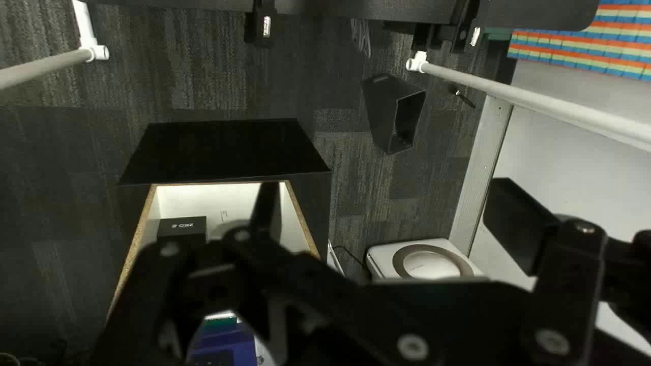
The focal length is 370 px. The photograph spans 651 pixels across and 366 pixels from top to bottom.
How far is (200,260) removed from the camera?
0.346 feet

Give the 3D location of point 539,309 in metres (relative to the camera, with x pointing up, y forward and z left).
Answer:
(-0.025, 0.076, -0.043)

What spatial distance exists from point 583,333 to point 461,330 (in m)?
0.022

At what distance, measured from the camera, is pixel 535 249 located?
0.123 metres

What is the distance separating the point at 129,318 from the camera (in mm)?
79

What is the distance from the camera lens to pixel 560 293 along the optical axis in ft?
0.263

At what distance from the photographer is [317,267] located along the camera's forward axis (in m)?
0.090

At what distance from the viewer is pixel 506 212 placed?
0.139 meters

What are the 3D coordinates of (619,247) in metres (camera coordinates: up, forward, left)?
(-0.019, 0.114, -0.089)

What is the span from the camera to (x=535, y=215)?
0.123m

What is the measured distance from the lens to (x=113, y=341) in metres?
0.074

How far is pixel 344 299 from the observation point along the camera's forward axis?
3.10 inches

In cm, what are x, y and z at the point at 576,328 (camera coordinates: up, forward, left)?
(-2.7, 7.1, -4.7)
